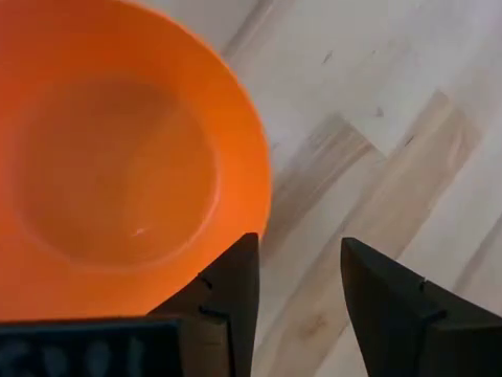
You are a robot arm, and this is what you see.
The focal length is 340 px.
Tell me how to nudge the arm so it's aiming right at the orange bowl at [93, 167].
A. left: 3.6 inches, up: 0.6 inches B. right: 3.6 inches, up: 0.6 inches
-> A
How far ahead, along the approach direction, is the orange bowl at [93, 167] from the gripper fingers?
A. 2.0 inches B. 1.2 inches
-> A
